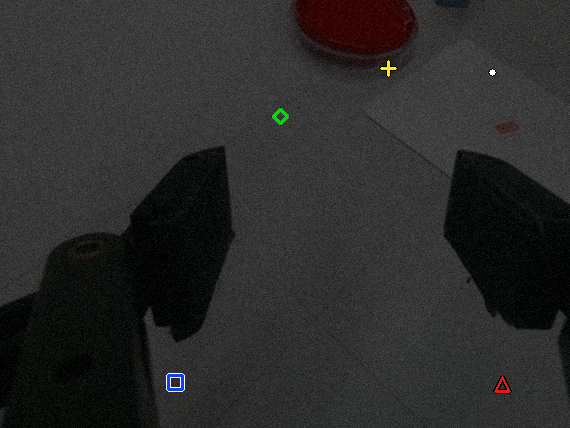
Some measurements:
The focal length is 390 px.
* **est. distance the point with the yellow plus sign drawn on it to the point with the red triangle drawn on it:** 18 cm
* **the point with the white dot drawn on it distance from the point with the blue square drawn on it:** 24 cm
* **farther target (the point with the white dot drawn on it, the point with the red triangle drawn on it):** The point with the white dot drawn on it
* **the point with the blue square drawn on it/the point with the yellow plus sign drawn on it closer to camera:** The point with the blue square drawn on it
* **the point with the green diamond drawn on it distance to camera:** 21 cm
